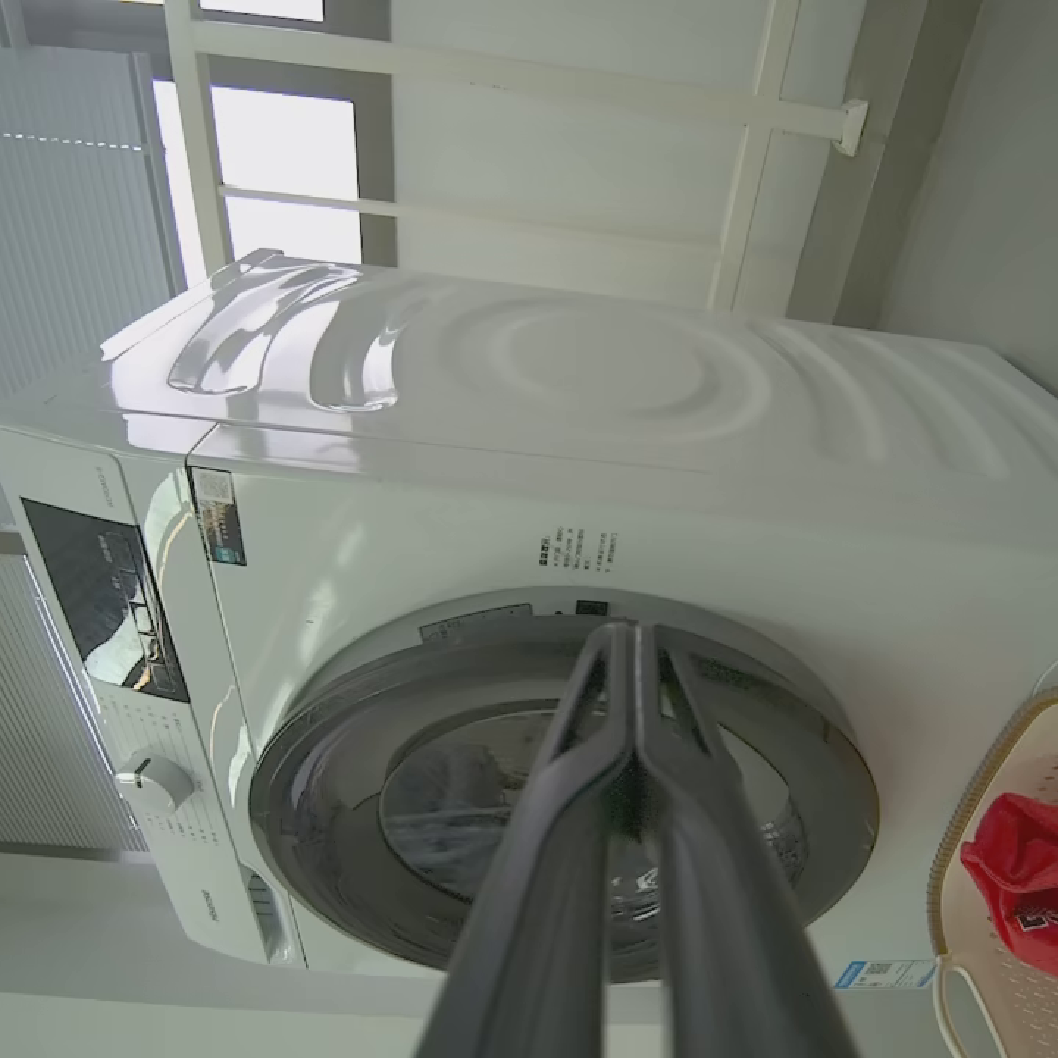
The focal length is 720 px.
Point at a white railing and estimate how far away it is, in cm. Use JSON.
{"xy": [203, 38], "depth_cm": 105.6}
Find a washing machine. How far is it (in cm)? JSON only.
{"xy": [379, 472], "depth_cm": 45.0}
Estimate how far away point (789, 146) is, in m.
1.239
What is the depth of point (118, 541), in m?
0.469
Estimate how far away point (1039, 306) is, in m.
0.802
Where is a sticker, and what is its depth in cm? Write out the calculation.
Pixel: (216, 509)
Edges: (208, 469), (227, 563)
Size in the image = √((227 − 208)² + (563 − 469)²) = 96 px
True size ≈ 6.3 cm
Distance = focal length × true size ÷ size in the image = 720 × 6.3 ÷ 96 = 47.2 cm
